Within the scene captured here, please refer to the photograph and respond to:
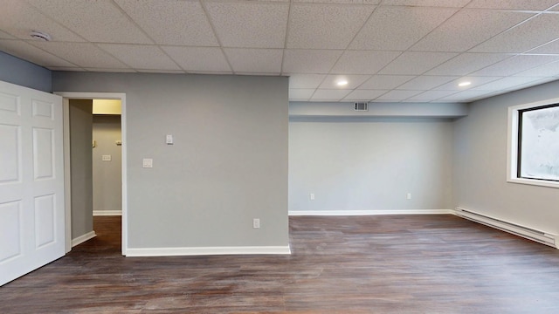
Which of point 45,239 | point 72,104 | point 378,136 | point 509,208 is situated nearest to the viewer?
point 45,239

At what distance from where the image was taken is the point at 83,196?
3629mm

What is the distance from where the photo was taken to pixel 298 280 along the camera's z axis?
2602mm

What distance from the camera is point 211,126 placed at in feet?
10.7

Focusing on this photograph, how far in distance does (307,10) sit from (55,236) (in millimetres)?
3874

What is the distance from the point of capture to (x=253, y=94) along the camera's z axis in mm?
3244

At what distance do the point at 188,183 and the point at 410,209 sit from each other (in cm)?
482

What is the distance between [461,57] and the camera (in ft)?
8.41

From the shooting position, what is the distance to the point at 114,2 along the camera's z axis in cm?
167

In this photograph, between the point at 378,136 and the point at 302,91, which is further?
the point at 378,136

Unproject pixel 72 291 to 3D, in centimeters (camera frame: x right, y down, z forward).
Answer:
(-204, 133, 237)

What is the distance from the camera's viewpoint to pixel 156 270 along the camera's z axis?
2.78 m

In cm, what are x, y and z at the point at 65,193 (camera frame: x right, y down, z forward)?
(-285, 48, 320)

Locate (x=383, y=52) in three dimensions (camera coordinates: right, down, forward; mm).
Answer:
(1070, -1070, 2457)

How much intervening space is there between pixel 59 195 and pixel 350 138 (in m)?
5.09

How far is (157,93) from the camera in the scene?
3186 millimetres

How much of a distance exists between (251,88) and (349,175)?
127 inches

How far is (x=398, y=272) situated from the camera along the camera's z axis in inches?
110

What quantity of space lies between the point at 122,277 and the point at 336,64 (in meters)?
3.38

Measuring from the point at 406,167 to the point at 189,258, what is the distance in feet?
15.8

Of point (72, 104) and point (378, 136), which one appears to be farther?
point (378, 136)

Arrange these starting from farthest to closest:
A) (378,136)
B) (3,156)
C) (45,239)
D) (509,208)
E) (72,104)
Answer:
(378,136) → (509,208) → (72,104) → (45,239) → (3,156)
